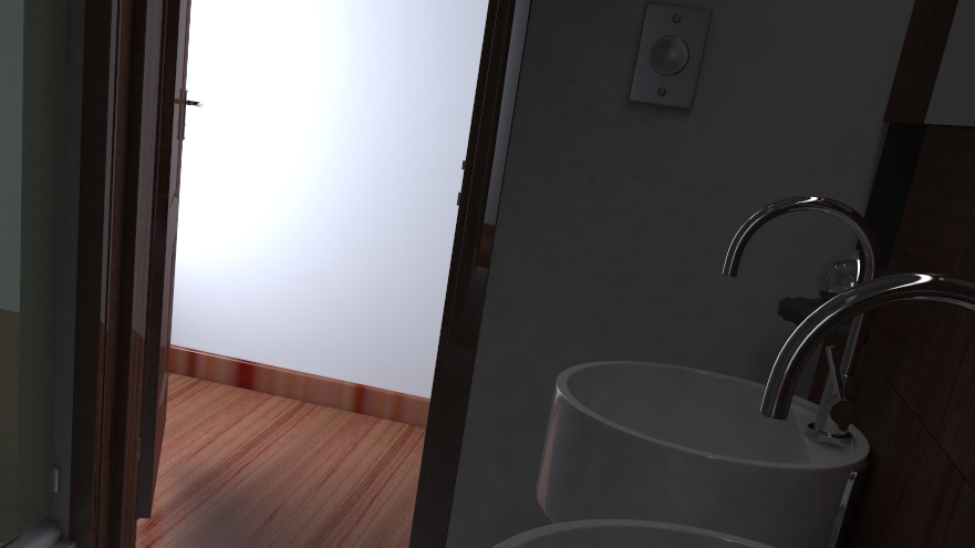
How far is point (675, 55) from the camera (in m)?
1.646
